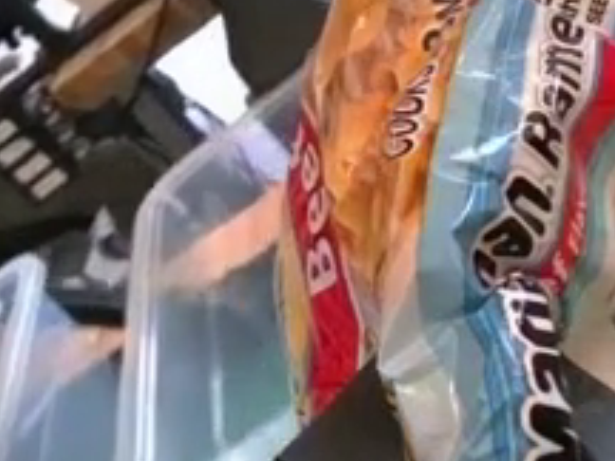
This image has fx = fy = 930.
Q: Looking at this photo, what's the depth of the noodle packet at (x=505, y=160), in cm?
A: around 9.4 cm
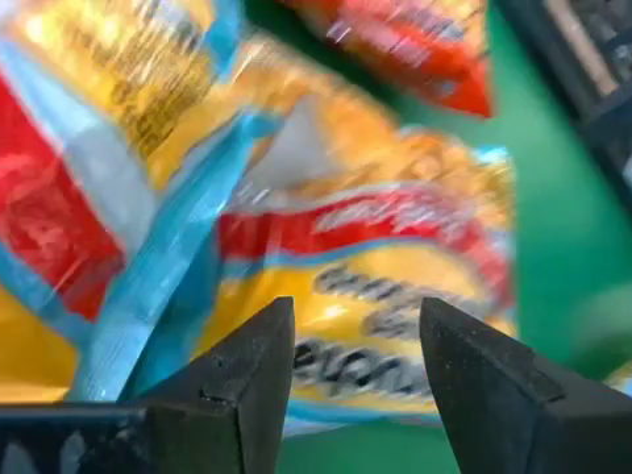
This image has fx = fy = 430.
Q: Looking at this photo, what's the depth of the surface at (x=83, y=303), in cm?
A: around 7.8 cm
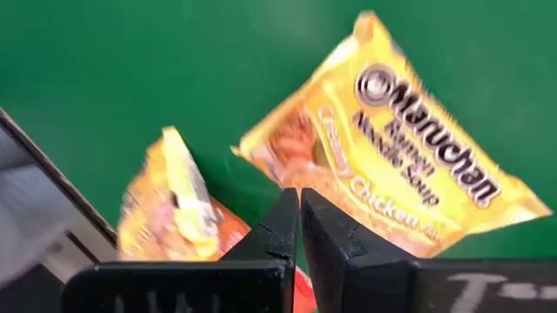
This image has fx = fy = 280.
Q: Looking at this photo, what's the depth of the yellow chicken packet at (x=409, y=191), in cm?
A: around 16.3 cm
